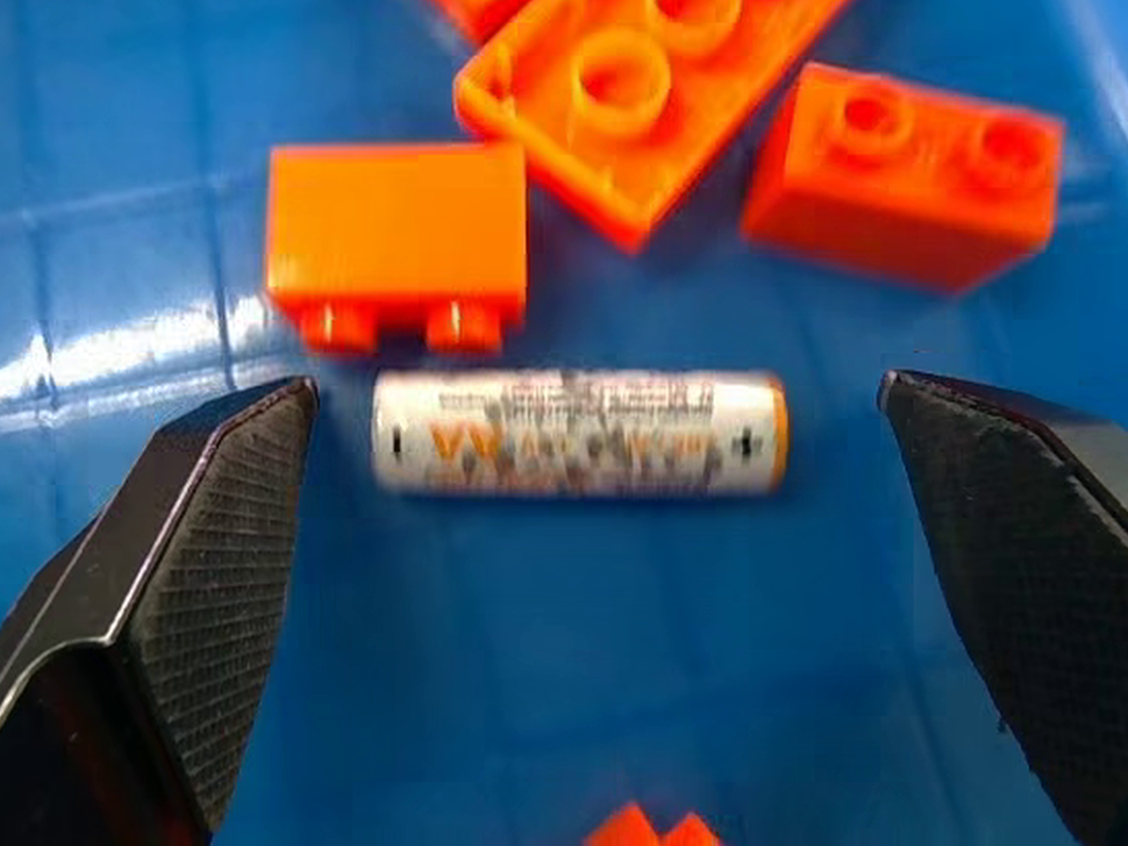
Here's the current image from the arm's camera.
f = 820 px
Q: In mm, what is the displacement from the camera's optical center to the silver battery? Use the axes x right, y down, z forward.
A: (12, 10, 95)
